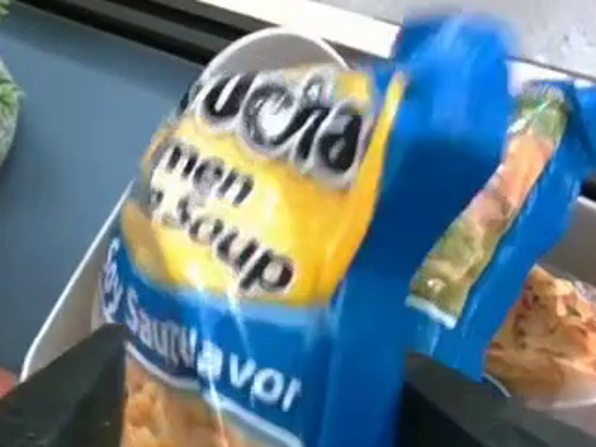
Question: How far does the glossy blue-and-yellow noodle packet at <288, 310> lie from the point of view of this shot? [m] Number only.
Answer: 0.083

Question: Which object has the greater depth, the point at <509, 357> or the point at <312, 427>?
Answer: point at <509, 357>

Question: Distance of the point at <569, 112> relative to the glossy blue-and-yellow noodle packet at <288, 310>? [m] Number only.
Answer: 0.077

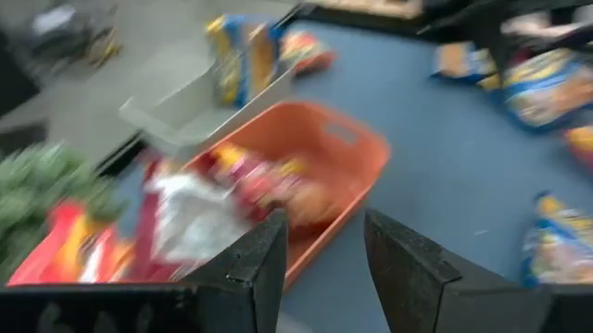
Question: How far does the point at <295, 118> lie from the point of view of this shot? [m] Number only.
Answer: 0.361

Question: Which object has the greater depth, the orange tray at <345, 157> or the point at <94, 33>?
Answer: point at <94, 33>

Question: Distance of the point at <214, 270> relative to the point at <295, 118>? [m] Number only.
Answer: 0.309

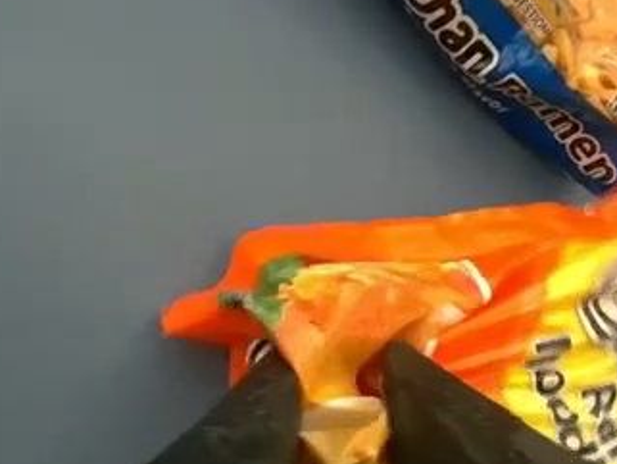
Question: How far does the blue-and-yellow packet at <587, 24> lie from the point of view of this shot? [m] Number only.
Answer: 0.133

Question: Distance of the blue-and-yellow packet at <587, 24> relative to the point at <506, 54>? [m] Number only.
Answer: 0.017

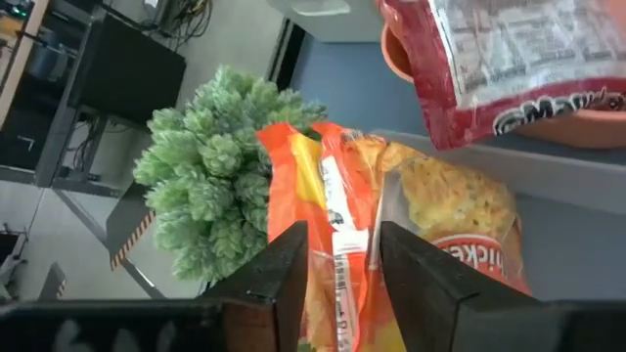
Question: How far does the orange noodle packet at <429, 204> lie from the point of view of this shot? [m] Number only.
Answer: 0.125

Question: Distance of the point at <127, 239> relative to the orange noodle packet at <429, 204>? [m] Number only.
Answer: 2.683

